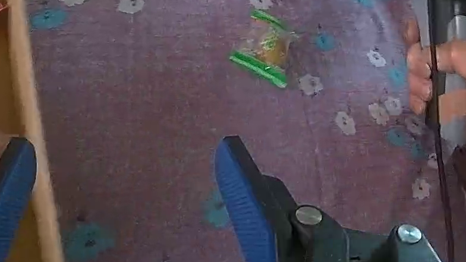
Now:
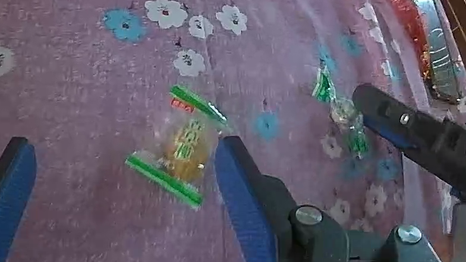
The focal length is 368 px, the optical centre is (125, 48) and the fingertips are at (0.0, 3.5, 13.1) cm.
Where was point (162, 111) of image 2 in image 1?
[248, 29]
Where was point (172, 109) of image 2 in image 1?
[255, 26]
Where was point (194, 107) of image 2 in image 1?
[270, 23]
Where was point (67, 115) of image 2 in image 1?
[185, 33]
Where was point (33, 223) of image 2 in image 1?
[174, 102]
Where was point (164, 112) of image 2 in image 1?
[250, 29]
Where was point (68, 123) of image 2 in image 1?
[187, 38]
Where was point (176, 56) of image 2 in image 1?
out of view
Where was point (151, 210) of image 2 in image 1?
[253, 90]
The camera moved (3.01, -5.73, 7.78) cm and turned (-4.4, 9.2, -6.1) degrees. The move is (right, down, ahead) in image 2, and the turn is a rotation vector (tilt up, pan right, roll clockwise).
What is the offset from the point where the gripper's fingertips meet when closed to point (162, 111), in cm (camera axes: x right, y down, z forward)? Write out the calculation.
In image 1: (248, 29)
Lens distortion: small
With the camera's turn undone = (248, 29) rotated by (4.4, -9.2, 6.1) degrees = (188, 12)
Shift in y = 12 − 111 = -99 px
Pixels from centre = 12 − 48 = -36 px
Depth = (focal length × move down − pixels from centre × move ahead) / shift = (368 × (-5.73) − (-36) × 7.78) / (-99) = (-2108.64 − (-280.08)) / (-99) = -1828.56 / (-99) = 18.5 cm
Right of the camera = (x − centre x) × depth / focal length = (162 − 125) × 18.5 / 368 = 1.9 cm
Down from the camera = (y − centre y) × depth / focal length = (111 − 48) × 18.5 / 368 = 3.2 cm
From the fingertips = (right, down, depth) − fingertips = (1.9, 3.2, 18.5) − (0.0, 3.5, 13.1) = (1.9, -0.3, 5.4) cm
Would closing now pinch that exact spot? no
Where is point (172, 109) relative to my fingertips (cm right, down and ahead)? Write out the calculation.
In image 1: (255, 26)
Lens distortion: small
With the camera's turn undone = (255, 26) rotated by (4.4, -9.2, 6.1) degrees = (195, 9)
Shift in y = 9 − 109 = -100 px
Pixels from centre = 9 − 48 = -39 px
Depth = (focal length × move down − pixels from centre × move ahead) / shift = (368 × (-5.73) − (-39) × 7.78) / (-100) = (-2108.64 − (-303.42)) / (-100) = -1805.22 / (-100) = 18.1 cm
Right of the camera = (x − centre x) × depth / focal length = (172 − 125) × 18.1 / 368 = 2.3 cm
Down from the camera = (y − centre y) × depth / focal length = (109 − 48) × 18.1 / 368 = 3.0 cm
From the fingertips = (right, down, depth) − fingertips = (2.3, 3.0, 18.1) − (0.0, 3.5, 13.1) = (2.3, -0.5, 5.0) cm
Would closing now pinch that exact spot? no
